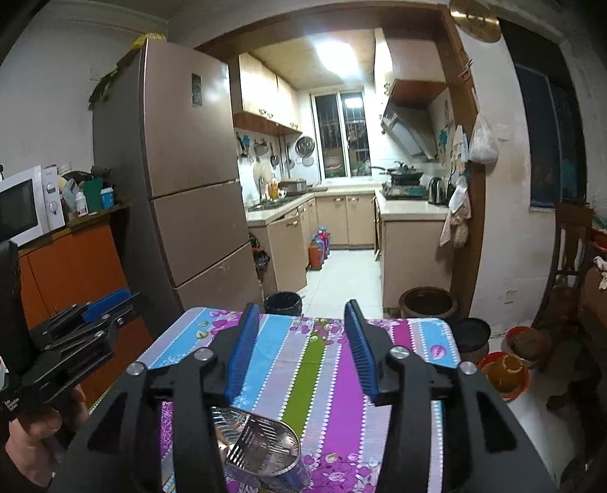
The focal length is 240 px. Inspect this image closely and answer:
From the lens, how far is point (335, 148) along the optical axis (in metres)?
3.267

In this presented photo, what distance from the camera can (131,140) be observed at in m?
0.681

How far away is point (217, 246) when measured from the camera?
1.049 meters

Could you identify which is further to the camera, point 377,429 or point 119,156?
point 119,156

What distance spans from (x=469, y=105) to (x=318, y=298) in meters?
1.868

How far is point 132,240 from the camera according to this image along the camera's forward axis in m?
0.848

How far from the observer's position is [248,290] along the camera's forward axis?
1.284 m

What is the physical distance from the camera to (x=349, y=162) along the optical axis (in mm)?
3298

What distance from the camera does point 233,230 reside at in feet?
3.809

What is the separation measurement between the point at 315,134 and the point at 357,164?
0.756m

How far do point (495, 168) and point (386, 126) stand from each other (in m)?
1.891

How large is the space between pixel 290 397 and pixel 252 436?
151mm

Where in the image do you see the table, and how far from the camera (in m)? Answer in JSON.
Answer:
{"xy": [332, 382], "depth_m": 0.404}

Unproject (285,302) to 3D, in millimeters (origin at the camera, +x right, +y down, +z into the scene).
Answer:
(-135, 411, 1712)

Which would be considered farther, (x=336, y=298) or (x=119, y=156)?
(x=336, y=298)

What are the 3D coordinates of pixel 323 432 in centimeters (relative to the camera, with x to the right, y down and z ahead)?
(3.3, 30.3, 30.1)

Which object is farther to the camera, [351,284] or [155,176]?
[351,284]

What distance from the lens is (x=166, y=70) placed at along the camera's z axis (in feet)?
2.097
